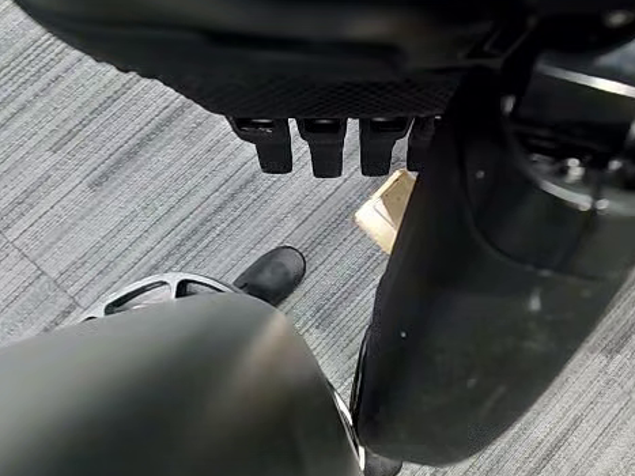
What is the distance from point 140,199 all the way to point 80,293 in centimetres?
15.4

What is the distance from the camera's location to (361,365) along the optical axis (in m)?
0.096

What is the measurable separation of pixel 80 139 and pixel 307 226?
13.60 inches

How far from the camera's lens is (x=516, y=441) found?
0.577 metres

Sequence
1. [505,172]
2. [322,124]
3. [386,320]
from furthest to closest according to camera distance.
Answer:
[322,124] > [386,320] > [505,172]

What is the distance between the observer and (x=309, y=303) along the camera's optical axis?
600mm

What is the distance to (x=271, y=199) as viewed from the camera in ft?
2.013

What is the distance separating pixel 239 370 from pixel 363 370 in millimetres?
47

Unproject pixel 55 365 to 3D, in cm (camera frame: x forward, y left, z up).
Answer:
(11.2, 6.7, -3.3)

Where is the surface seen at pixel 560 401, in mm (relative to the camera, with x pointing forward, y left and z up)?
(582, -366, -246)

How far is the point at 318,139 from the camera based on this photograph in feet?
0.435

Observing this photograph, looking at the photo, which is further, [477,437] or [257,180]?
[257,180]

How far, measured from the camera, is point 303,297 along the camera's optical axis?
1.973 ft

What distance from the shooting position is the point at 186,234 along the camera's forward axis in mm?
612

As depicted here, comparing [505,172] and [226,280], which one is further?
[226,280]

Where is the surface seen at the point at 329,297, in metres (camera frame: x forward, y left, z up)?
(0.601, -0.020, -0.086)

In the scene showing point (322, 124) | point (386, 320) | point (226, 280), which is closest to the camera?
point (386, 320)

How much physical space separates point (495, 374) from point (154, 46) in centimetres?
6.6

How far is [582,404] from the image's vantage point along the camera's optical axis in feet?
1.912

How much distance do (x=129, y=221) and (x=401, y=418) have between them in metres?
0.615

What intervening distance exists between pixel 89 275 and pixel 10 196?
15.5cm

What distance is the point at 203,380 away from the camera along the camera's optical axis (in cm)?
11.3

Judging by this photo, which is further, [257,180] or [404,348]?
[257,180]
